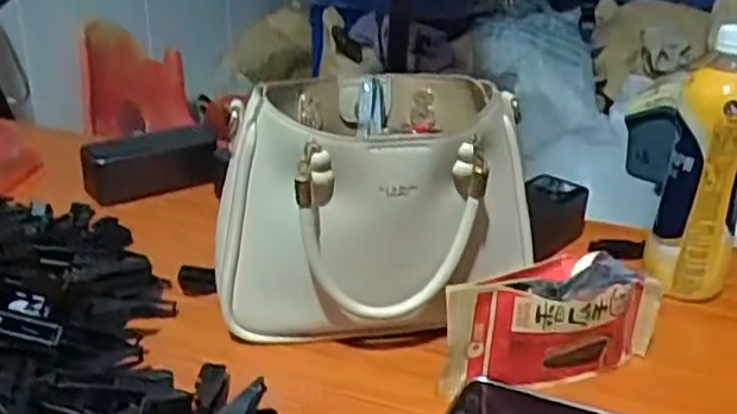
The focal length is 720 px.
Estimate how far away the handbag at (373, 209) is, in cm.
54.1
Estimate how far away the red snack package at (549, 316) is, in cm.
49.3
